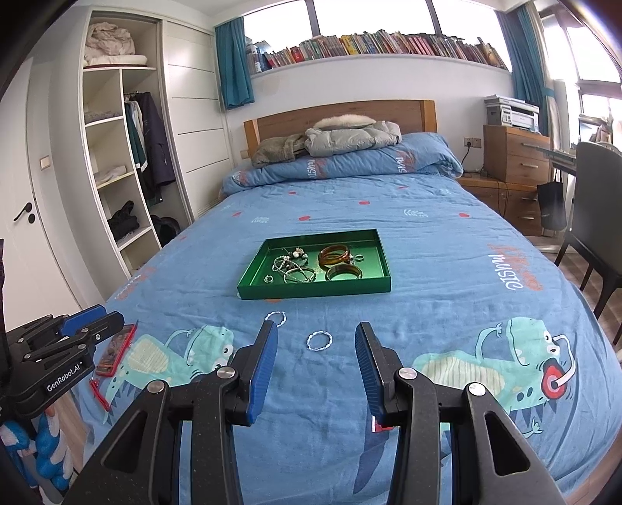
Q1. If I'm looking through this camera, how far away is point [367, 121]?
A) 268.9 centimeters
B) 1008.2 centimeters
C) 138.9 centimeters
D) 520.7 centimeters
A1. C) 138.9 centimeters

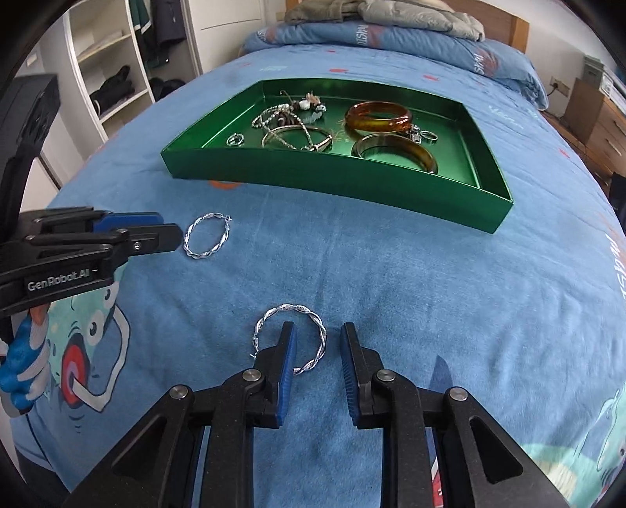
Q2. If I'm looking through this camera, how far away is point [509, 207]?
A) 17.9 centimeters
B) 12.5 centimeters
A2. B) 12.5 centimeters

